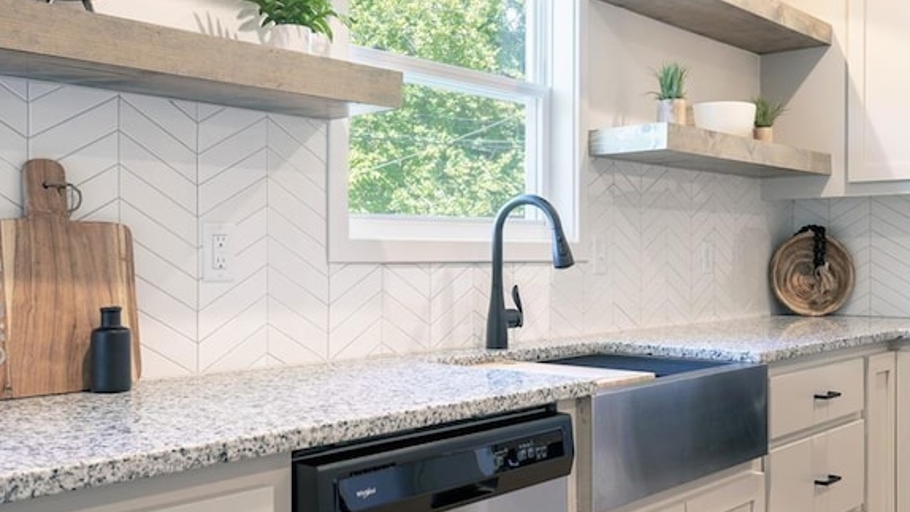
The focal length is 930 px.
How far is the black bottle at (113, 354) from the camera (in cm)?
162.1
